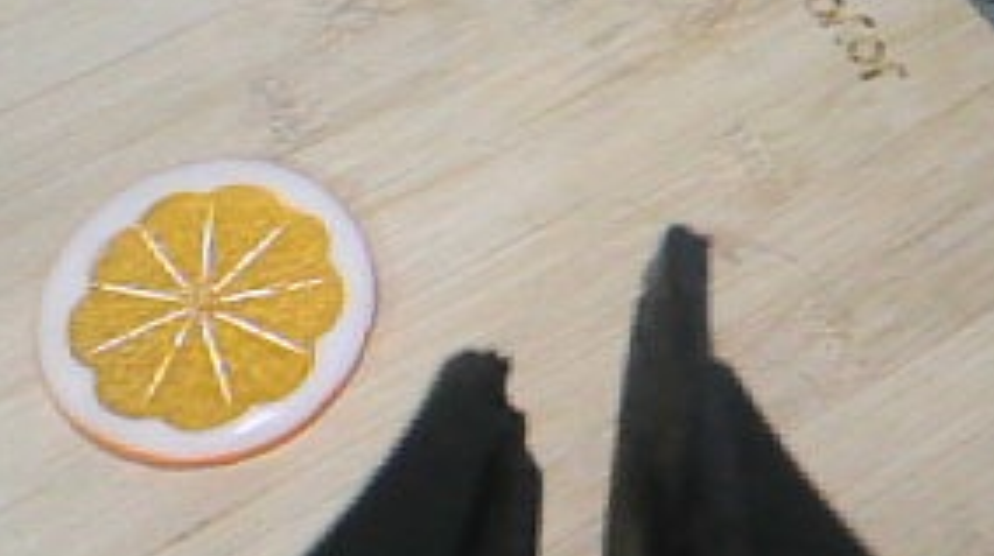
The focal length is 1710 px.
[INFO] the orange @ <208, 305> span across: 6 centimetres
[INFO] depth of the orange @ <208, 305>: 30 centimetres
